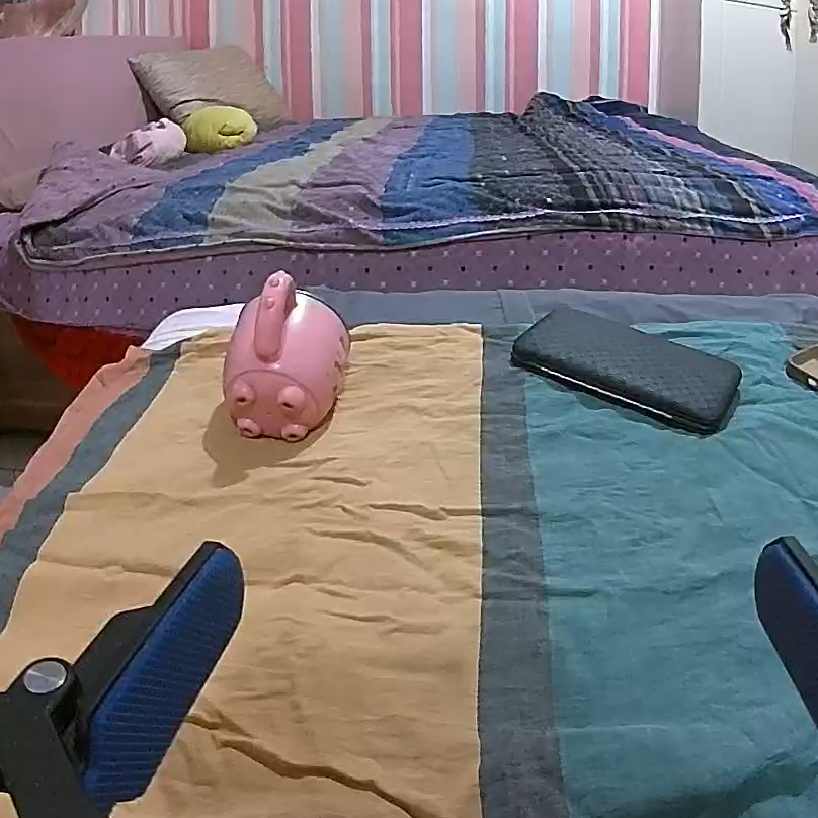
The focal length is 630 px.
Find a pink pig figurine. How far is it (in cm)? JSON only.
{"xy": [284, 377], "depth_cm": 34.2}
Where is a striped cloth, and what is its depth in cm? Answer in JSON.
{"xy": [595, 589], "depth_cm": 26.1}
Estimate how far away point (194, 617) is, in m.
0.08
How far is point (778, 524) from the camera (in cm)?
29.5
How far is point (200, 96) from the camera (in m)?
2.11
